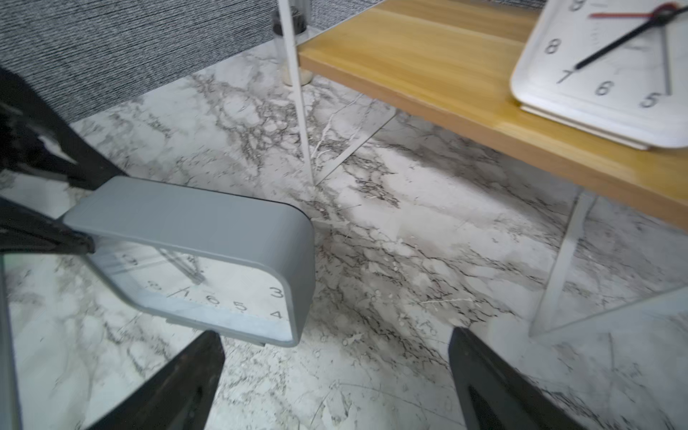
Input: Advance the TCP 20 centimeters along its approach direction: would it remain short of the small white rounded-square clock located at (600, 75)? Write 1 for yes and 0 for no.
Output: 0
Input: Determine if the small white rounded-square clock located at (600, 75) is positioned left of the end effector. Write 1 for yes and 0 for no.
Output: 0
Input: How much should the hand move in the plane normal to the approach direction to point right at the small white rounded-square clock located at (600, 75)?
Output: 13.3 centimeters to the right and 9.0 centimeters up
